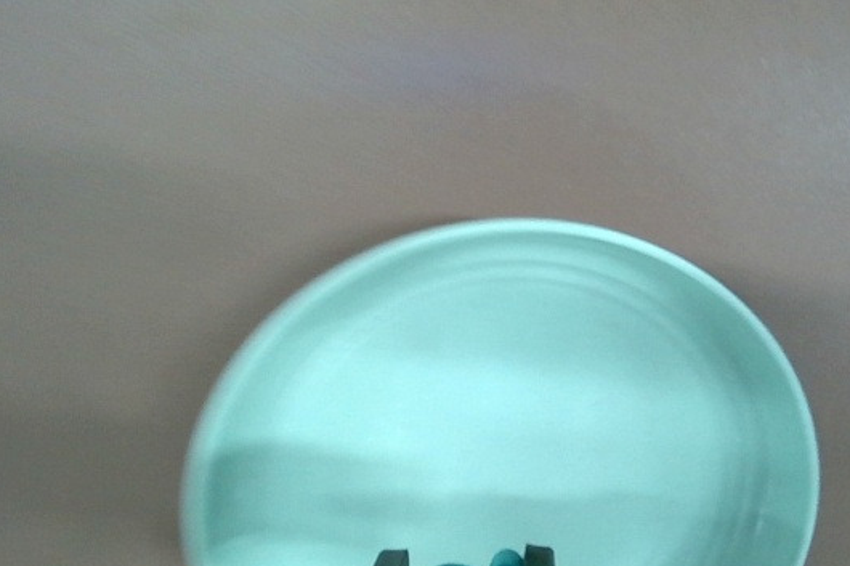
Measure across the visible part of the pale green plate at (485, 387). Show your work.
Actual size ≈ 18.9 cm
Edges: (196, 432), (815, 443)
Size in pixels = √((815 - 196)² + (443 - 432)²) = 619 px
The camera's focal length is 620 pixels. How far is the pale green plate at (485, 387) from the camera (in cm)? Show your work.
Depth = focal length · actual size / size in pixels = 620 · 18.9 / 619 = 18.9 cm
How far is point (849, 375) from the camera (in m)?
0.219
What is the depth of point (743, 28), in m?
0.181
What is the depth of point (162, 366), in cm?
19.7
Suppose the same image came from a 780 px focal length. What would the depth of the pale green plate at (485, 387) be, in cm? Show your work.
Depth = focal length · actual size / size in pixels = 780 · 18.9 / 619 = 23.8 cm
